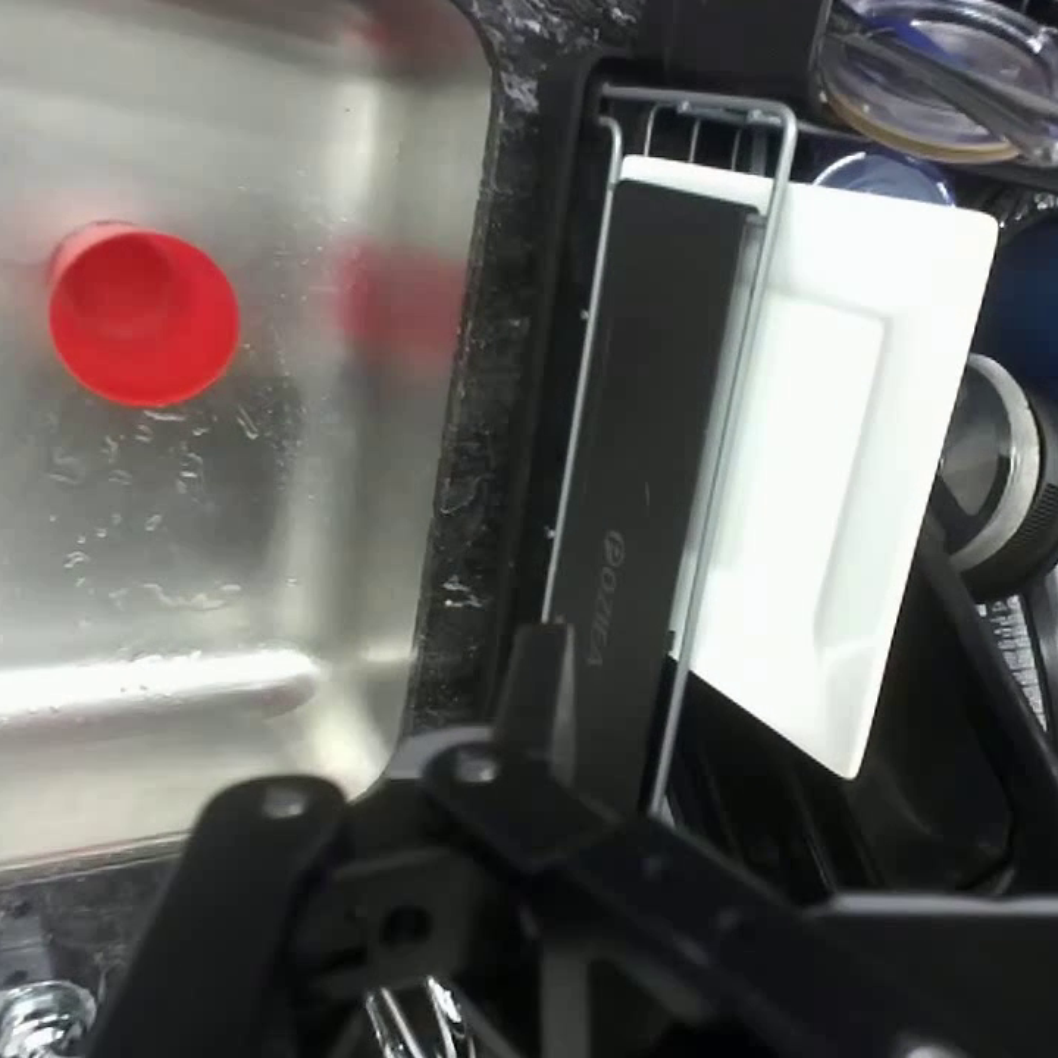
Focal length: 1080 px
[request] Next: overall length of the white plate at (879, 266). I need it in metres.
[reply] Roughly 0.180 metres.
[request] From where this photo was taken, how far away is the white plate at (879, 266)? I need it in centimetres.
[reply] Roughly 32.8 centimetres.
